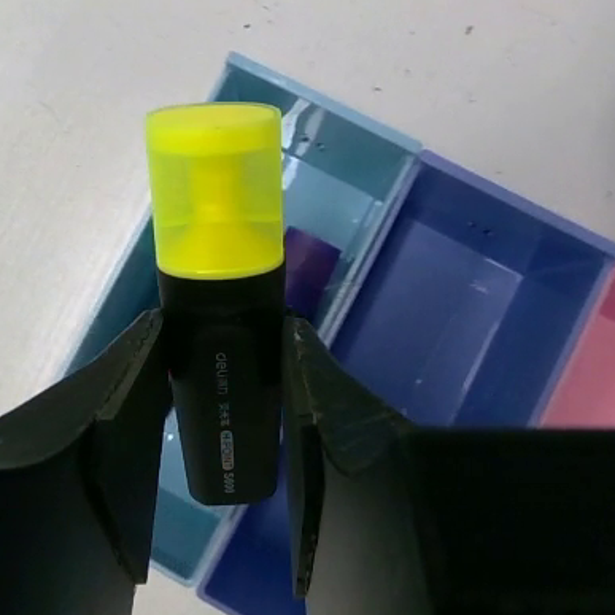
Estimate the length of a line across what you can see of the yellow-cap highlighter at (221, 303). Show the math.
Actual size ≈ 2.6 cm
Endpoints: (162, 305), (282, 302)
Size in pixels = √((282 − 162)² + (305 − 302)²) = 120 px
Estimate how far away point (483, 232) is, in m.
0.248
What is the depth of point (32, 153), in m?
0.293
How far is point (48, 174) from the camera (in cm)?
29.2
